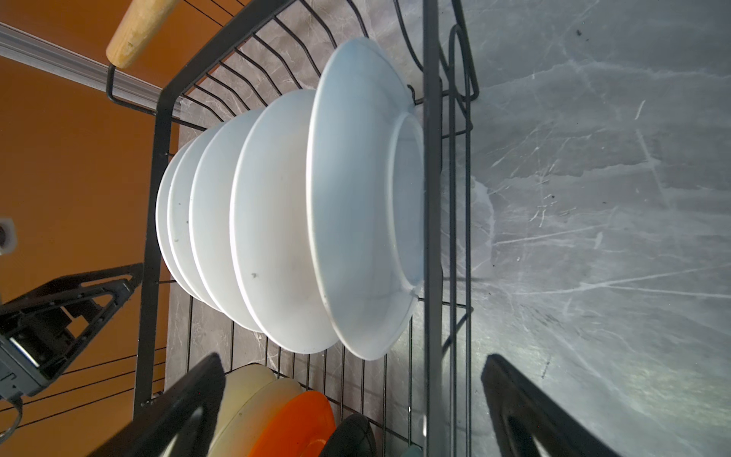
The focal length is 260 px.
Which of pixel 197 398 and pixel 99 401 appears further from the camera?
pixel 99 401

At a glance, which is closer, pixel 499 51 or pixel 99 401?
pixel 499 51

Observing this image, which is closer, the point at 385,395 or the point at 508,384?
the point at 508,384

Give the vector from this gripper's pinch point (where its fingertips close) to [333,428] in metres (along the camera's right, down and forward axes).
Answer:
(-0.023, 0.151, 0.172)

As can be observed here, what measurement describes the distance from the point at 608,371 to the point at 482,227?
0.382 ft

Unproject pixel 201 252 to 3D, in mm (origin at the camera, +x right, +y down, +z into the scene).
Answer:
(-87, 17, 144)

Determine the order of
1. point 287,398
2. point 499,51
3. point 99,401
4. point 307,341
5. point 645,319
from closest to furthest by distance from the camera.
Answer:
point 307,341
point 645,319
point 499,51
point 287,398
point 99,401

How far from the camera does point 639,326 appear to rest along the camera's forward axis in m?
0.16

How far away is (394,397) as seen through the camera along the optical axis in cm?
25.8

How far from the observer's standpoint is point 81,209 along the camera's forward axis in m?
0.58

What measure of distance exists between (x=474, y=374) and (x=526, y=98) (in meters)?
0.22

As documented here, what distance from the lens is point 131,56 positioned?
22.1 cm

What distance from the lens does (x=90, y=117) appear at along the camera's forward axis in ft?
1.95

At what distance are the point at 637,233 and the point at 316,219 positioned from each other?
0.683 ft

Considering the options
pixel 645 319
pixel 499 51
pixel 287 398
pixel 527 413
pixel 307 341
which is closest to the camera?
pixel 527 413

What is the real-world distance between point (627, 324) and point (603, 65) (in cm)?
16.6

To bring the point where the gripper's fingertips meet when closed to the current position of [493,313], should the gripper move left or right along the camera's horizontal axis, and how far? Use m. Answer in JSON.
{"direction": "right", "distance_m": 0.114}

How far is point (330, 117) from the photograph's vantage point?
0.331 ft

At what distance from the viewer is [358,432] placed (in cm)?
22.1

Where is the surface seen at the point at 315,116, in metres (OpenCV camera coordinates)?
(-0.016, -0.037, 0.097)

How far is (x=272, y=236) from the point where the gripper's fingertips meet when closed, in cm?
6.2

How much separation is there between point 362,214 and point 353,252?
1.6 centimetres

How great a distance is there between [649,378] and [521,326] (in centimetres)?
6.8

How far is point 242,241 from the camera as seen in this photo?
4.62 inches

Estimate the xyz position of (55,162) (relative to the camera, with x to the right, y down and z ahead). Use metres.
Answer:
(-0.651, -0.119, 0.551)

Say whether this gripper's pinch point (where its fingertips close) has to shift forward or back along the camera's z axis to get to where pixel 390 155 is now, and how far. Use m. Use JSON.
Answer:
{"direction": "forward", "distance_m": 0.027}

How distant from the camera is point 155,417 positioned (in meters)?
0.07
